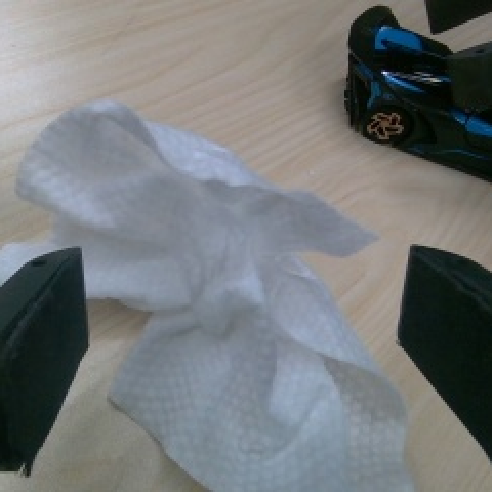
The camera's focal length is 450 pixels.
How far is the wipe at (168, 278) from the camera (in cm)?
13.8
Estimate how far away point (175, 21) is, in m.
0.25
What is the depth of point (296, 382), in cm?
12.8
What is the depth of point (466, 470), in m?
0.14
